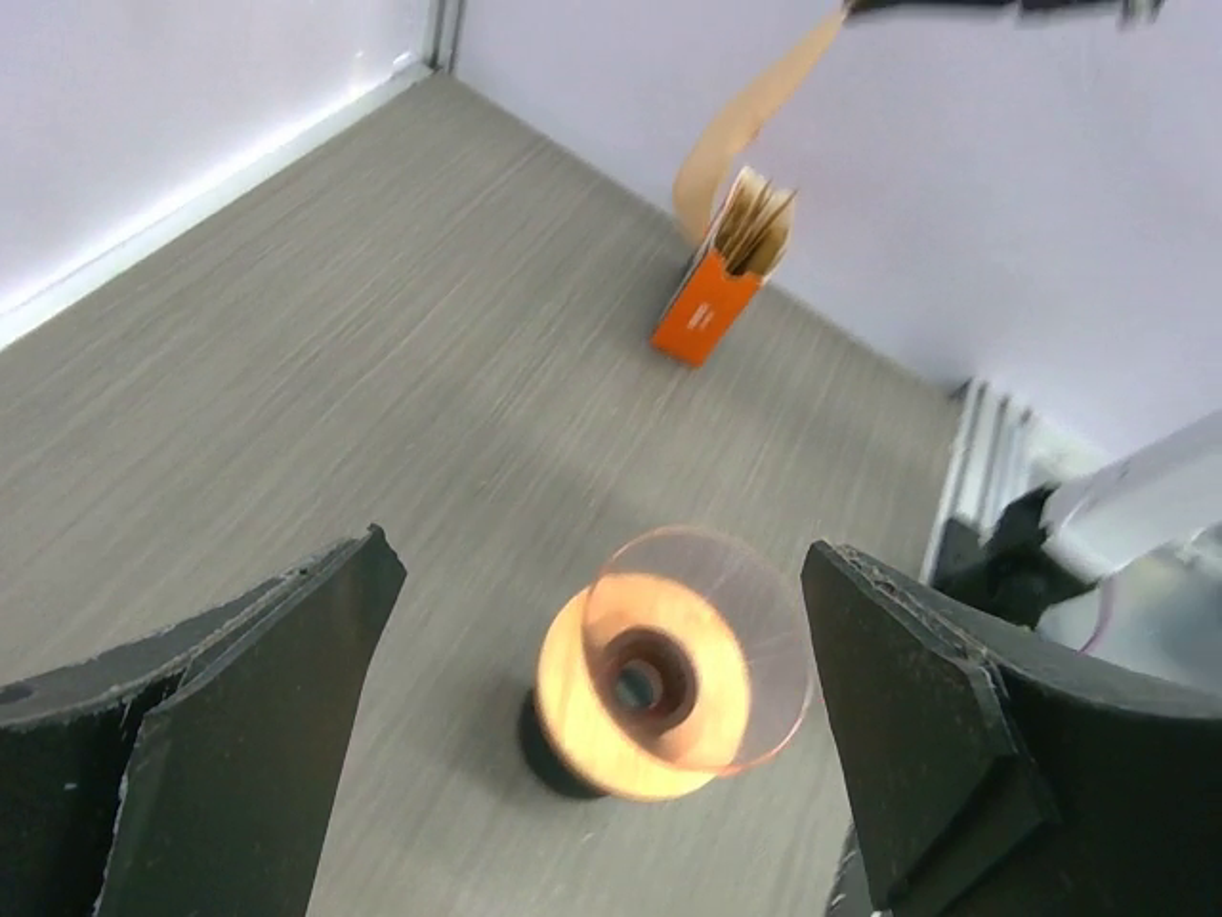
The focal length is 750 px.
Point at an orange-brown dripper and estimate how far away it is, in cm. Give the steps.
Position in the image: (694, 629)
Edge pixels: (621, 728), (776, 572)
Apparent span = √((776 − 621)² + (728 − 572)²) = 220 px
Actual span ≈ 11.6 cm
Depth = focal length × actual span ÷ apparent span = 750 × 11.6 ÷ 220 = 39.5 cm
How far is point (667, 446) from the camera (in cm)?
67.6
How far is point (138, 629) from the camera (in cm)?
46.7
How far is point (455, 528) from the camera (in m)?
0.570
